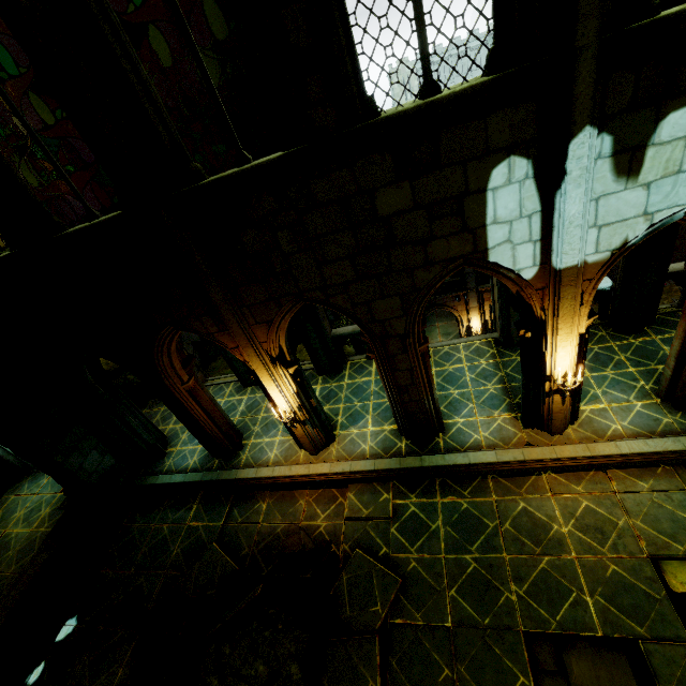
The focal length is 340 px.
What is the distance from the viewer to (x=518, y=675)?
530cm

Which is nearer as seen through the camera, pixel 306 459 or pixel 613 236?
pixel 613 236

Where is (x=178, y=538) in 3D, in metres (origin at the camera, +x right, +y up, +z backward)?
(-4.36, -5.18, -9.09)

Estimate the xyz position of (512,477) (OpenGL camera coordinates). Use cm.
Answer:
(378, -299, -763)

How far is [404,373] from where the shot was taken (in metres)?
7.37

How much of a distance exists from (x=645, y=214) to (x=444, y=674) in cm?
772

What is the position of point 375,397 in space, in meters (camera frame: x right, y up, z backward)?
(1.00, -1.65, -10.48)

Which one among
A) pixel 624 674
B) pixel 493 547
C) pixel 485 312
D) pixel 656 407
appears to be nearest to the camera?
pixel 624 674

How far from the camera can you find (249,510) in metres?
9.12

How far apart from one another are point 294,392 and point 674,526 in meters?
7.65

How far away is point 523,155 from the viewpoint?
15.1 feet

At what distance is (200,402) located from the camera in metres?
9.21

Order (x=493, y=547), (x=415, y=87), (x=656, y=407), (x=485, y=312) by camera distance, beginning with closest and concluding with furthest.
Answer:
(x=493, y=547) < (x=656, y=407) < (x=485, y=312) < (x=415, y=87)

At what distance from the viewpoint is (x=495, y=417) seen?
8.65m

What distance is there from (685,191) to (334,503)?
8.68 meters

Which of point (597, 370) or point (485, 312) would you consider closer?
point (597, 370)

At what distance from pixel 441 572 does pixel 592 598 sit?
8.04ft

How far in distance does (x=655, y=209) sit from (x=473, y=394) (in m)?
5.68

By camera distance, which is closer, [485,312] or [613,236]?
[613,236]

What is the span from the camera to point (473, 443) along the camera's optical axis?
27.2ft

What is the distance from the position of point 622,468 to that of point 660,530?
120 centimetres

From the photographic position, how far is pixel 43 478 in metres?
11.6

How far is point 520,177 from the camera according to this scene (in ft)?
15.7
